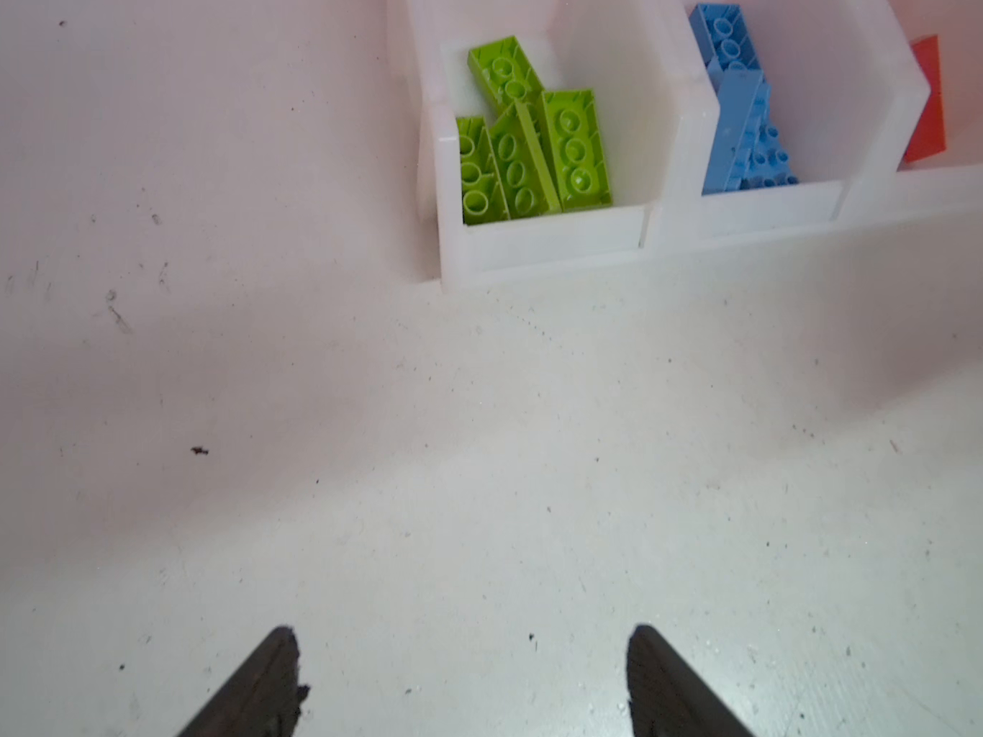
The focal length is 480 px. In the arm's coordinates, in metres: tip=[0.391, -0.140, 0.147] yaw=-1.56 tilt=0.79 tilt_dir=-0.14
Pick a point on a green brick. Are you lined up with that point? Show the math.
Green brick: pixel (571, 140)
Spot straight below the gripper: (414, 595)
Offset right in the picture ~ 0.079 m
Offset up in the picture ~ 0.223 m
Picture right, in the arm's axes = (cos(yaw), sin(yaw)) = (cos(-1.56), sin(-1.56)) = (0.011, -1.000)
Picture up, in the arm's axes = (-sin(yaw), cos(yaw)) = (1.000, 0.011)
Move = offset right * picture right + offset up * picture up = 0.079 * (0.011, -1.000) + 0.223 * (1.000, 0.011) = (0.224, -0.077) m
Goal = tip + move = (0.391, -0.140) + (0.224, -0.077) = (0.615, -0.217) m
Length of the move = sqrt(0.224**2 + (-0.077)**2) = 0.237 m
Lined up (within 0.02 m)? 0.237 >= 0.02, so no
